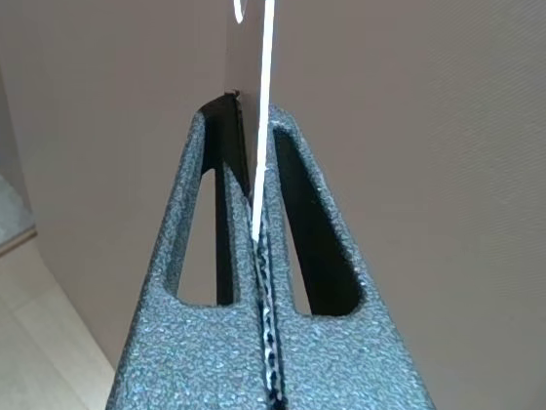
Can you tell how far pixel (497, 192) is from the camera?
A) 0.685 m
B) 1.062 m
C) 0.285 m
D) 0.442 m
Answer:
C)
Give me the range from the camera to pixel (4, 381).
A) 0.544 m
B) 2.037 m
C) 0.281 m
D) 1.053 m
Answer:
D)
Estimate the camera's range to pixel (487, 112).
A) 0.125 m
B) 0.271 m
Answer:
B)
